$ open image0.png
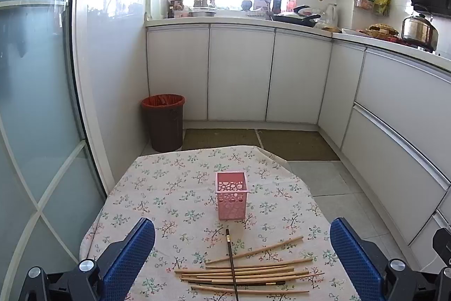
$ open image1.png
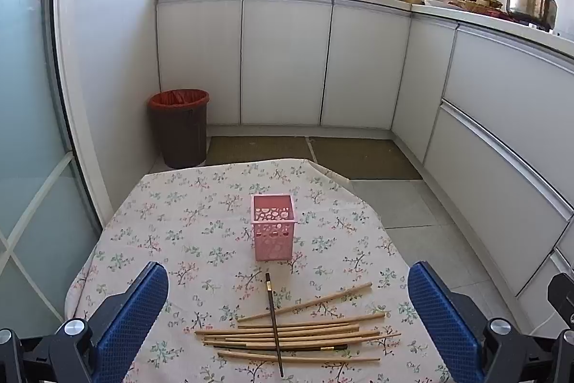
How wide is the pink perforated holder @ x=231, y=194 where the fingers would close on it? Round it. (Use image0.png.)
I'd say 3in.
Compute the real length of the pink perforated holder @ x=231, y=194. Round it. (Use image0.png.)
I make the pink perforated holder @ x=231, y=194 about 5in.
